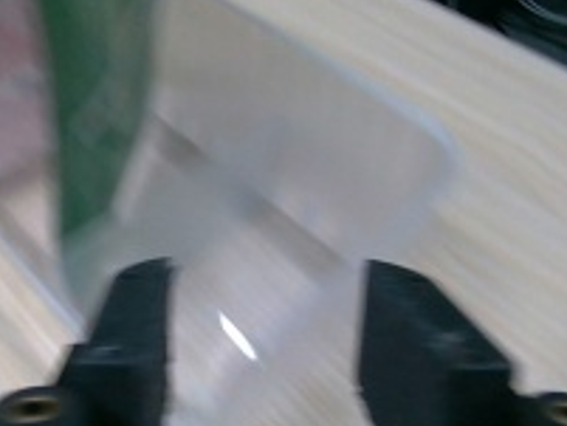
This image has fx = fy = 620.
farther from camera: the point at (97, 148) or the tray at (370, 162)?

My answer is the tray at (370, 162).

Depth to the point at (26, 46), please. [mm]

284mm.

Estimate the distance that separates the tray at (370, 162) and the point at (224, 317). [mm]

Close to 97mm.

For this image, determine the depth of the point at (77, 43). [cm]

Estimated at 17.4cm.

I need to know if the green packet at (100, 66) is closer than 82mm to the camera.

no

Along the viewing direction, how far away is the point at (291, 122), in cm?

Approximately 29.8cm.

